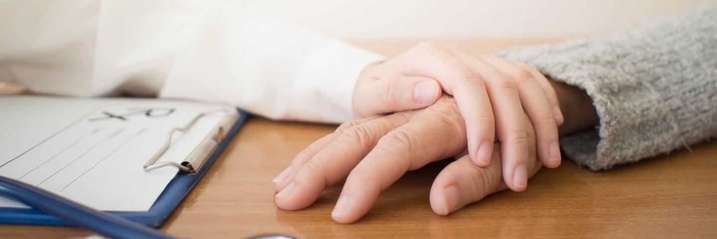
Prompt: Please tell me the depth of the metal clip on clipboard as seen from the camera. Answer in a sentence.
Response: The scene depth at the metal clip on clipboard is 52.1 centimeters.

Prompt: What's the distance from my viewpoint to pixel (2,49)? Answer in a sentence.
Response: From the viewpoint of this photo, pixel (2,49) is 68.8 centimeters away.

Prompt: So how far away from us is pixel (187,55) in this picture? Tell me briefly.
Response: Pixel (187,55) appears at a camera distance of 70.0 centimeters.

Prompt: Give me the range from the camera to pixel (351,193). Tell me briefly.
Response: Pixel (351,193) is at a depth of 43.2 centimeters.

